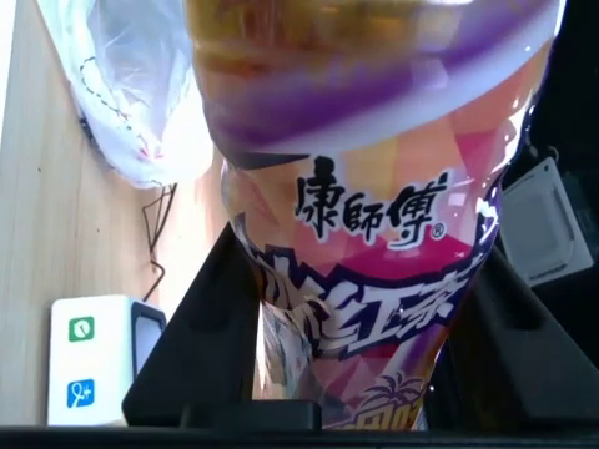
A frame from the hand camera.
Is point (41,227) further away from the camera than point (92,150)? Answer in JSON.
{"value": false}
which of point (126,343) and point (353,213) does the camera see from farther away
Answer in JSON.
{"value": "point (126,343)"}
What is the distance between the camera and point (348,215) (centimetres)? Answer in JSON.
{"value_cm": 7}
